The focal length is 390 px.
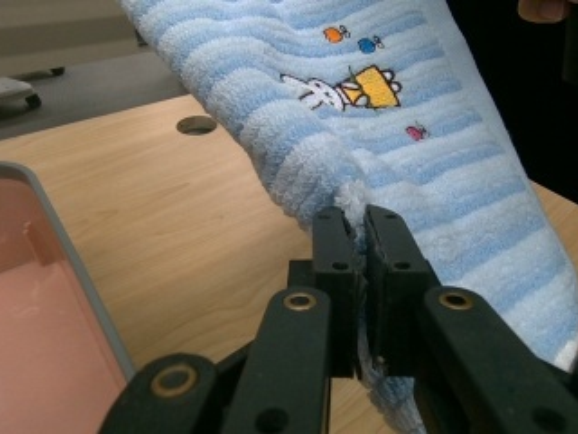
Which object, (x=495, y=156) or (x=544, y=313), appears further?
(x=495, y=156)

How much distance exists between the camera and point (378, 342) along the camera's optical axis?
0.269 ft

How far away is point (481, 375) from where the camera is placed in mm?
52

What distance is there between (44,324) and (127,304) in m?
0.052

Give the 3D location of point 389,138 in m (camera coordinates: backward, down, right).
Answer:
(-0.171, -0.035, 0.045)

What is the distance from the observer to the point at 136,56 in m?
2.104

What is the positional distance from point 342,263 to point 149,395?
4.3 cm

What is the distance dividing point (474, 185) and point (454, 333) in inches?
4.91

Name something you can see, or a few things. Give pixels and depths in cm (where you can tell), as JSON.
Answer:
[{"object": "tray", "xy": [11, 306], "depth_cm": 28.2}, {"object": "worktop", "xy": [174, 225], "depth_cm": 35.3}, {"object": "towel", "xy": [434, 154], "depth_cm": 17.1}, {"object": "embroidered rabbit", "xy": [313, 87]}]

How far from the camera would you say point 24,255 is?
0.306 m

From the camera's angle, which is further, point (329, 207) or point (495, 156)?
point (495, 156)

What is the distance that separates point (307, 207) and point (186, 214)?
258mm

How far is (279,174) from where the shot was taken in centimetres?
12.8

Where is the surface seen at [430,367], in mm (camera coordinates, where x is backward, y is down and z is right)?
(-70, 28, 26)

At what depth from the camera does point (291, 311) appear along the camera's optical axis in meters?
0.068

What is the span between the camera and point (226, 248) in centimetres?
33.3

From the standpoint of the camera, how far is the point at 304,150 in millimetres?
119

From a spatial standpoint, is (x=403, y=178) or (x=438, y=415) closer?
(x=438, y=415)
